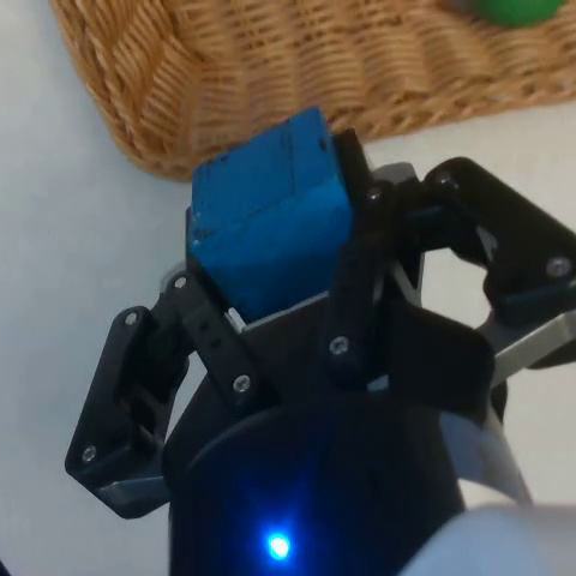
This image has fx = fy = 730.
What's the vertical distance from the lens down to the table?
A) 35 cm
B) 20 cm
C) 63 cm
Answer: A
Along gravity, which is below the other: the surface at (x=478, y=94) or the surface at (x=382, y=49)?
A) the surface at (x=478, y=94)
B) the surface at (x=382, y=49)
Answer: B
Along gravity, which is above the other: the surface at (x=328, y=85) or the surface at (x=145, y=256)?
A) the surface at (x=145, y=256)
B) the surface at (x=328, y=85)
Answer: B
